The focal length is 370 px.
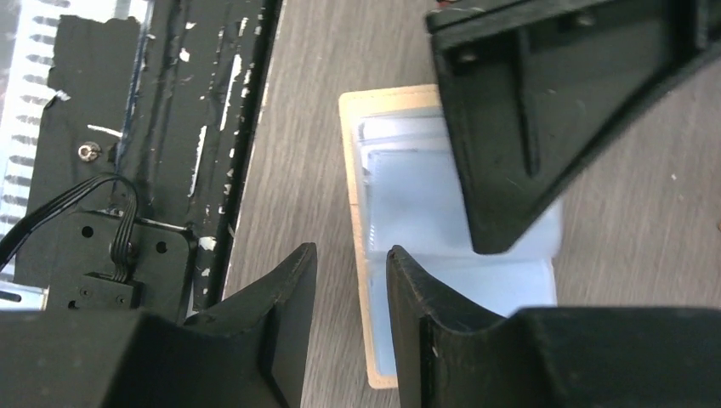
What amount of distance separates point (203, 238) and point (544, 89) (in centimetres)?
17.4

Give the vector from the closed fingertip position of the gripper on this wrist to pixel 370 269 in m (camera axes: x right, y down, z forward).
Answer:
(0.011, 0.015, 0.049)

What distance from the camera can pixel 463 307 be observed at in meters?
0.08

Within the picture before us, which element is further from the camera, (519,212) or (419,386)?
(519,212)

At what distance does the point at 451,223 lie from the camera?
186 mm

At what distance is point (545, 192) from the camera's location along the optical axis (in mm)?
118

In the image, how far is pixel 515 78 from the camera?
105 mm

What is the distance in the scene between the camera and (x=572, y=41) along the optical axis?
0.10 m

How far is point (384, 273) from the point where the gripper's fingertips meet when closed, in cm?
5.5

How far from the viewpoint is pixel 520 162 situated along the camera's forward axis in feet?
0.38

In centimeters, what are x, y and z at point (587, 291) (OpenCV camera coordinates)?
(12.6, 4.5, 19.9)

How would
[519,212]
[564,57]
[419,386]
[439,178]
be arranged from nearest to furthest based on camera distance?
[419,386] → [564,57] → [519,212] → [439,178]

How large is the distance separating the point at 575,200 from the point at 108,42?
0.26m

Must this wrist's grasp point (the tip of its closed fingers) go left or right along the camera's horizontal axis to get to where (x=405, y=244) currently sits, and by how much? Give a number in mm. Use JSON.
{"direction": "right", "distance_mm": 28}

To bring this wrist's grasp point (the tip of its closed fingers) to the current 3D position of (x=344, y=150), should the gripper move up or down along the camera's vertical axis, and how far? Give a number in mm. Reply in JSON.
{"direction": "up", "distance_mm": 49}

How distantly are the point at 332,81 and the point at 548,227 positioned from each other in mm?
136

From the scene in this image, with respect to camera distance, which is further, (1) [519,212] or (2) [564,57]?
(1) [519,212]

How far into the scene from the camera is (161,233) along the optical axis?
19.3 centimetres

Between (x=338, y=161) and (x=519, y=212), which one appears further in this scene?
(x=338, y=161)

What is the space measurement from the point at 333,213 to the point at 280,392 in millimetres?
128

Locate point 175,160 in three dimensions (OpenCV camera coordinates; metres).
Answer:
(-0.098, -0.026, 0.198)

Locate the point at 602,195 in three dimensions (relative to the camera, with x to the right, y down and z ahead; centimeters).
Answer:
(13.3, -0.7, 19.7)

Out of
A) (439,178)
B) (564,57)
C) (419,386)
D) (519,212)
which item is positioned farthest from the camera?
(439,178)

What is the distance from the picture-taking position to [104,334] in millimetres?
32

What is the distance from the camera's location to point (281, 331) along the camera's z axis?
0.251ft

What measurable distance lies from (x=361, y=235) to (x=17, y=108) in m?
0.20
